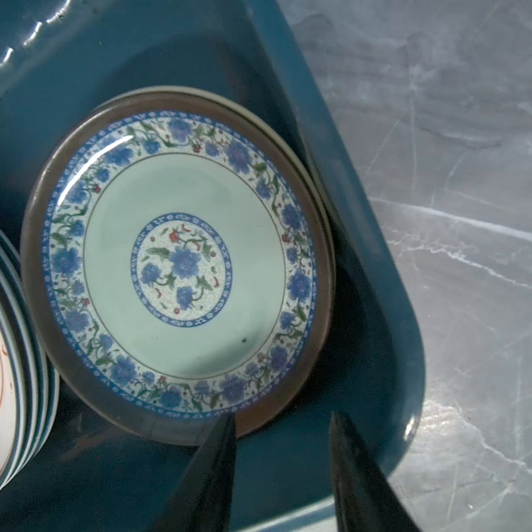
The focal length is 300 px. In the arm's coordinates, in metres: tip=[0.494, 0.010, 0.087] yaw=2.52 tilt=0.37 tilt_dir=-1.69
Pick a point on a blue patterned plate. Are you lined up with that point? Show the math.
Blue patterned plate: at (179, 263)
Going straight down, the gripper lands at: (296, 362)
Gap right in the picture ≈ -0.059 m
Gap up in the picture ≈ 0.040 m
Picture right, in the arm's axes = (cos(yaw), sin(yaw)) = (cos(2.52), sin(2.52)) = (-0.813, 0.582)
Picture up, in the arm's axes = (-sin(yaw), cos(yaw)) = (-0.582, -0.813)
Move = gap right × picture right + gap up × picture up = -0.059 × (-0.813, 0.582) + 0.040 × (-0.582, -0.813) = (0.025, -0.067) m
Goal = tip + move = (0.494, 0.010) + (0.025, -0.067) = (0.519, -0.057) m
Length of the move = √(0.025² + (-0.067)²) = 0.072 m
Lined up (within 0.02 m)? 0.072 ≥ 0.02, so no
